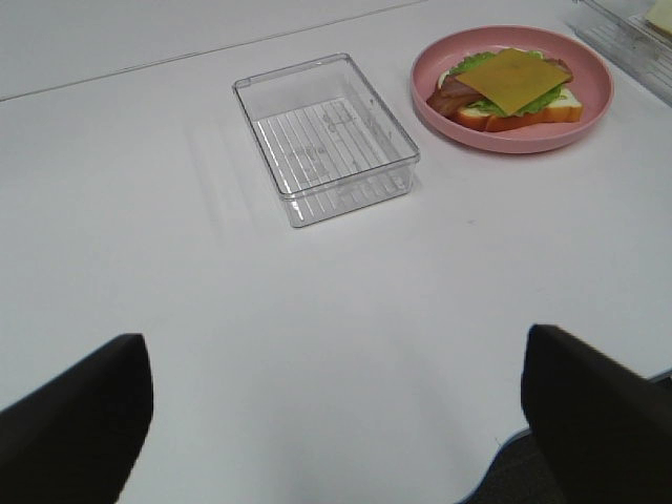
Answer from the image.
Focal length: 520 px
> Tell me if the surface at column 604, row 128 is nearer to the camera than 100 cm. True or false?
True
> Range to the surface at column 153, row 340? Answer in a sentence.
Measured from the camera, the surface at column 153, row 340 is 40.6 cm away.
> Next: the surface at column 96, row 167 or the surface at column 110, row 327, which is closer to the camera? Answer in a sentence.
When the surface at column 96, row 167 and the surface at column 110, row 327 are compared by distance to the camera, the closer is the surface at column 110, row 327.
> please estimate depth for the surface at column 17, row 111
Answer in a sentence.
From the viewpoint of this photo, the surface at column 17, row 111 is 61.9 cm away.
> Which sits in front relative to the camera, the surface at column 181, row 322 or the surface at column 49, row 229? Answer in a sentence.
Out of the surface at column 181, row 322 and the surface at column 49, row 229, closest to the camera is the surface at column 181, row 322.
